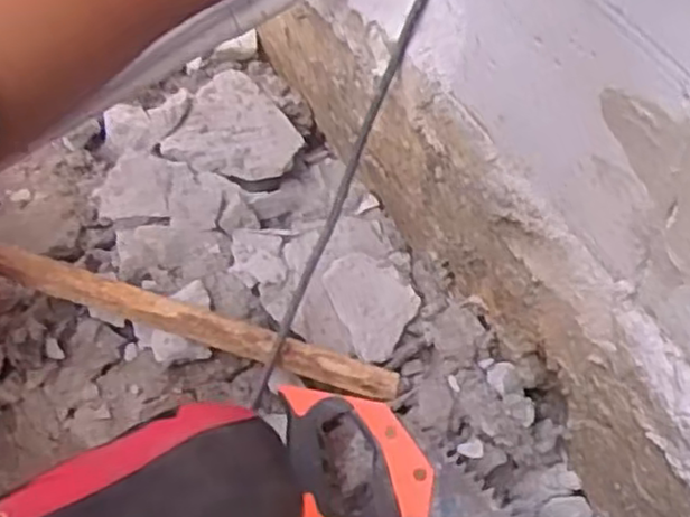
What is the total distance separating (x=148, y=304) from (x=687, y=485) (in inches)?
18.36

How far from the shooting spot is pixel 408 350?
2.590ft

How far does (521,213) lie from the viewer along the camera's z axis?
598 mm

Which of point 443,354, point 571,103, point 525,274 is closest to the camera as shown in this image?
point 571,103

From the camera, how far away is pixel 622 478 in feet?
2.081

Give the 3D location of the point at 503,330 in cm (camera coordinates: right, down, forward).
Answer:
(14.4, 6.6, 72.4)

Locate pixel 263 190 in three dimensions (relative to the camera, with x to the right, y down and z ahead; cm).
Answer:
(-8.6, -7.2, 84.8)

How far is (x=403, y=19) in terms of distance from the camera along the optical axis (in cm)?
70.2

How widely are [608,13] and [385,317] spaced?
0.408 metres

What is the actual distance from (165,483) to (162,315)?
0.274 metres

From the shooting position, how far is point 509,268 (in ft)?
2.123

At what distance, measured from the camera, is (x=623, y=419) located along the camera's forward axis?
22.90 inches

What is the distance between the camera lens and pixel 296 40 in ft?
2.903

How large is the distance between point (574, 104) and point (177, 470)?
33.2cm

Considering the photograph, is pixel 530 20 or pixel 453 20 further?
pixel 453 20

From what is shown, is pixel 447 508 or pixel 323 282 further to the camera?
pixel 323 282

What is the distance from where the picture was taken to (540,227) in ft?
1.950

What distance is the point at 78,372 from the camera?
2.500ft

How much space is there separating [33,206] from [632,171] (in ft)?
2.141

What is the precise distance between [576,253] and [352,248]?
11.18 inches

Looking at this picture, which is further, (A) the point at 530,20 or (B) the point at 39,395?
(B) the point at 39,395

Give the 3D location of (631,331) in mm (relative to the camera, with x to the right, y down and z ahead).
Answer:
(196, 50, 544)

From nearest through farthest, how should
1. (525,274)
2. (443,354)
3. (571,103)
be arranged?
(571,103)
(525,274)
(443,354)
